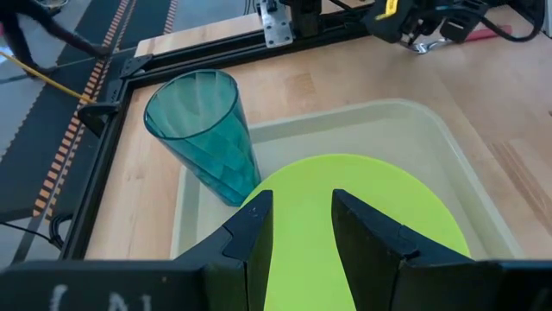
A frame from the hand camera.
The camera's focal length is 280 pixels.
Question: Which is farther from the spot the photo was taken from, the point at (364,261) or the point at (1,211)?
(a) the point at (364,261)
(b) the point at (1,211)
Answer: b

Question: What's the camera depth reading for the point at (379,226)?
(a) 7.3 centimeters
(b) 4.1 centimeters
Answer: a

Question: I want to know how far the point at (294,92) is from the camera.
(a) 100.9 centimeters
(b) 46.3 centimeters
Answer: b

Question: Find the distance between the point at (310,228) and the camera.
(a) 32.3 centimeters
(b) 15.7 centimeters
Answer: a

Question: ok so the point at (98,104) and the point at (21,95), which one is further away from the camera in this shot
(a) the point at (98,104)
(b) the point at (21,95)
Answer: b

